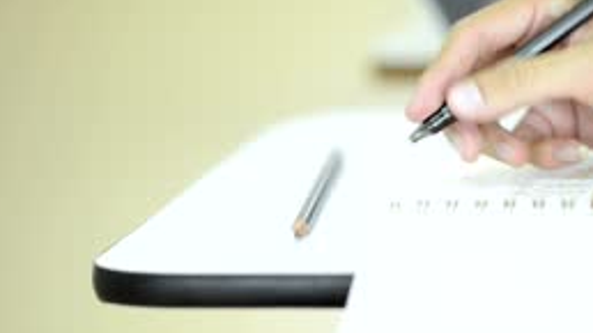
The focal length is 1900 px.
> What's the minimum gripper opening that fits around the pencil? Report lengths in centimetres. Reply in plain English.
Edge to edge, the pencil spans 0.7 centimeters.
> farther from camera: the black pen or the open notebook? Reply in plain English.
Of the black pen and the open notebook, the more distant from the viewpoint is the black pen.
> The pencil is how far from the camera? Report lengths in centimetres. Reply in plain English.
The photo places the pencil at a depth of 84.6 centimeters.
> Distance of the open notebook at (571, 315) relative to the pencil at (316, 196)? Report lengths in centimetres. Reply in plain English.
distance from the pencil at (316, 196) to the open notebook at (571, 315) is roughly 18.3 centimeters
